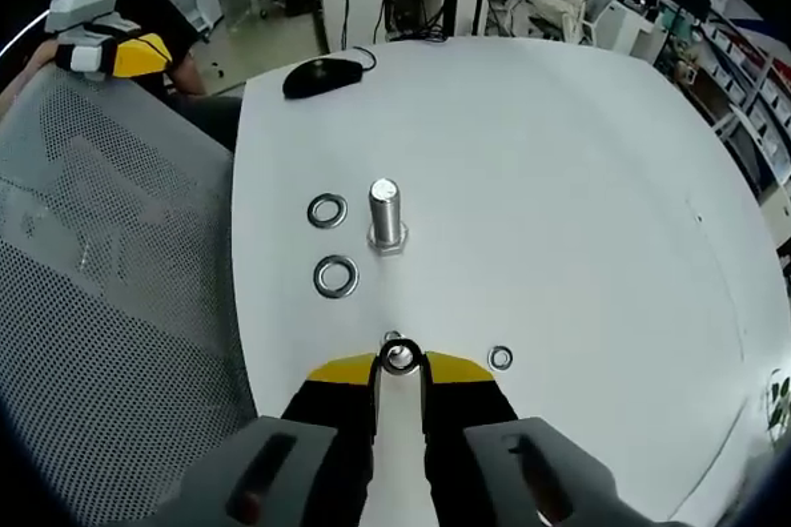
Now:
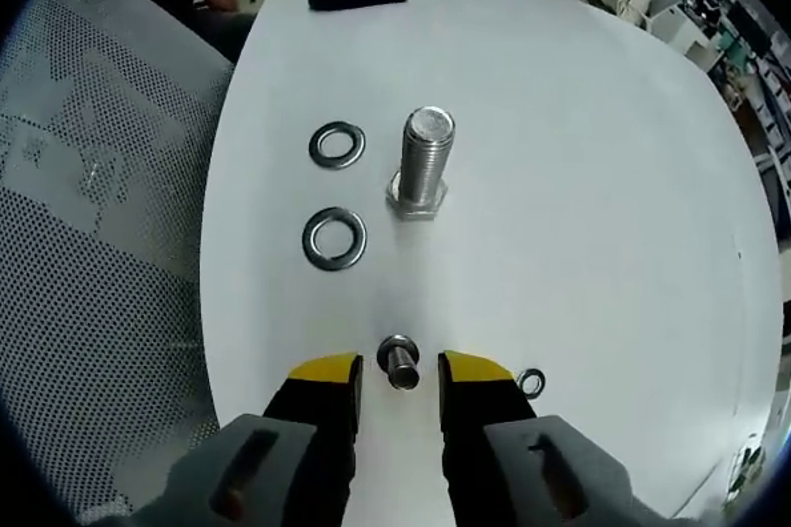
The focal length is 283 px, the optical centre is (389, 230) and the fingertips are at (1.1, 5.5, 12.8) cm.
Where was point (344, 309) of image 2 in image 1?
[350, 324]
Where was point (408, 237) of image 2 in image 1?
[386, 267]
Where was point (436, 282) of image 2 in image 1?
[412, 295]
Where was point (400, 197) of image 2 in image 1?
[376, 240]
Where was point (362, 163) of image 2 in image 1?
[347, 221]
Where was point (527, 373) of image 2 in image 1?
[496, 349]
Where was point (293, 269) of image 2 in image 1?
[310, 301]
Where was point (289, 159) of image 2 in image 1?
[293, 225]
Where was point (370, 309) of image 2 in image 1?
[368, 321]
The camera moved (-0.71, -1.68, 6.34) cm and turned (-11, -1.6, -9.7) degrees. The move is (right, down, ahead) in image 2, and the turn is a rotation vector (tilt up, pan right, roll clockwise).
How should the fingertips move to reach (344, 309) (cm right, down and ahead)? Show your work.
Match in image 1: (350, 324)
Lens distortion: small
Corrected for the turn = (350, 324) rotated by (11, 1.6, 9.7) degrees = (349, 260)
Shift in y = 260 - 309 = -49 px
Pixels from centre = 260 - 230 = 30 px
Depth = (focal length * move down - pixels from centre * move ahead) / shift = (283 * (-1.68) - 30 * 6.34) / (-49) = (-475.44 - 190.2) / (-49) = -665.64 / (-49) = 13.6 cm
Right of the camera ~ -2.3 cm
Down from the camera ~ 4.0 cm
From the fingertips = (right, down, depth) - fingertips = (-2.3, 4.0, 13.6) - (1.1, 5.5, 12.8) = (-3.4, -1.5, 0.8) cm
Would closing now pinch that exact spot? maybe
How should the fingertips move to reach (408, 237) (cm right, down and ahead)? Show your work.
Match in image 1: (386, 267)
Lens distortion: small
Corrected for the turn = (386, 267) rotated by (11, 1.6, 9.7) degrees = (392, 212)
Shift in y = 212 - 237 = -25 px
Pixels from centre = 212 - 230 = -18 px
Depth = (focal length * move down - pixels from centre * move ahead) / shift = (283 * (-1.68) - (-18) * 6.34) / (-25) = (-475.44 - (-114.12)) / (-25) = -361.32 / (-25) = 14.5 cm
Right of the camera = (x - centre x) * depth / focal length = (408 - 389) * 14.5 / 283 = 1.0 cm
Down from the camera = (y - centre y) * depth / focal length = (237 - 230) * 14.5 / 283 = 0.4 cm
From the fingertips = (right, down, depth) - fingertips = (1.0, 0.4, 14.5) - (1.1, 5.5, 12.8) = (-0.1, -5.1, 1.7) cm
Would closing now pinch that exact spot? no
